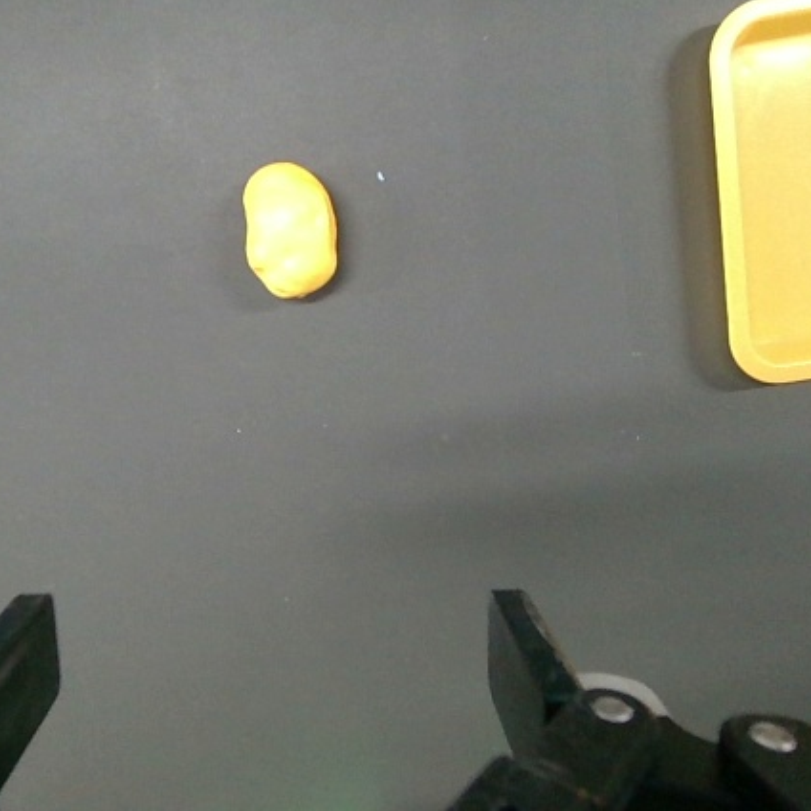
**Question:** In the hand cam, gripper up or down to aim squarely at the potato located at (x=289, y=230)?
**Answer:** up

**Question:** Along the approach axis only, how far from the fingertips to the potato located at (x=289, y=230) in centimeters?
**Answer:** 36.0

